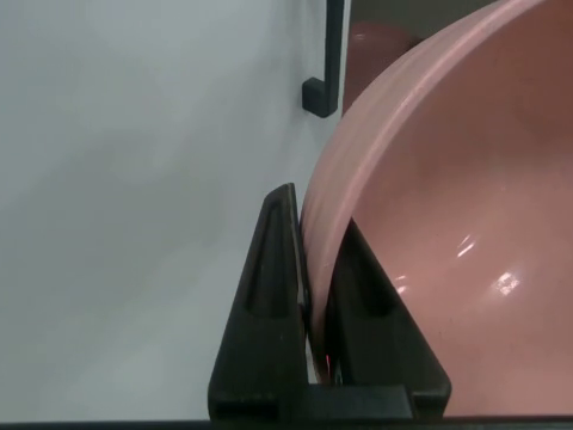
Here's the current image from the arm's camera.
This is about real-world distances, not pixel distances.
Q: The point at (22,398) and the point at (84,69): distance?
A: around 0.211 m
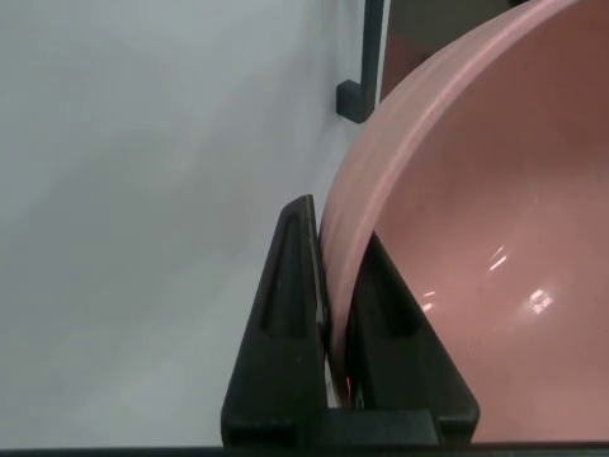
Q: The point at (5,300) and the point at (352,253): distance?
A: around 0.176 m
